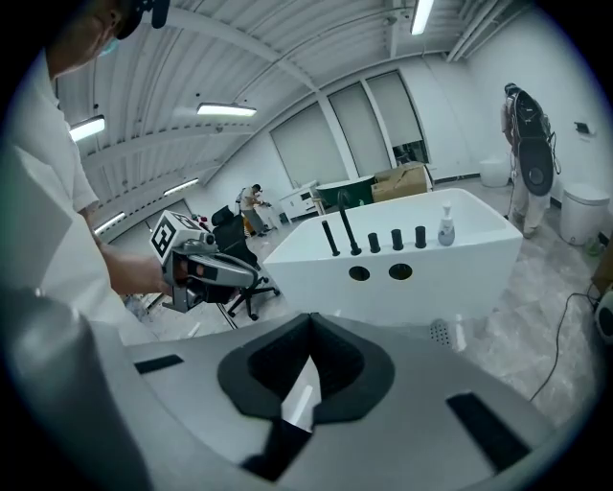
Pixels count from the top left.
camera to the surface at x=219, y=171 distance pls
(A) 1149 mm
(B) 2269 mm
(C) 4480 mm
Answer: C
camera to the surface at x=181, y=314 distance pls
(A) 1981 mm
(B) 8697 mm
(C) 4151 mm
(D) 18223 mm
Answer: A
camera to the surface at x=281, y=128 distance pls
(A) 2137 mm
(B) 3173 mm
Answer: B
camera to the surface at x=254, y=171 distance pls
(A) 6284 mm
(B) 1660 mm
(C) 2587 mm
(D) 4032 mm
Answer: D
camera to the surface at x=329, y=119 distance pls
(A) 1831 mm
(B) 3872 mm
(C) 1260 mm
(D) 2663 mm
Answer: D
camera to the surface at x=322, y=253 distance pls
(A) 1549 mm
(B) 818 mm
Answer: B
